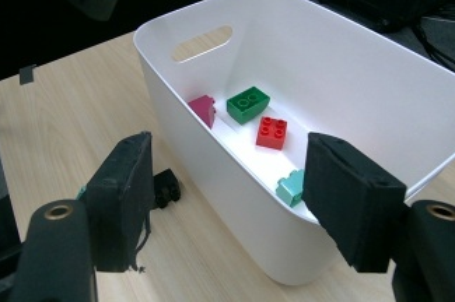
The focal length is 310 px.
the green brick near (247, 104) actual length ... 5.3 centimeters
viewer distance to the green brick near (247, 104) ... 38.9 centimeters
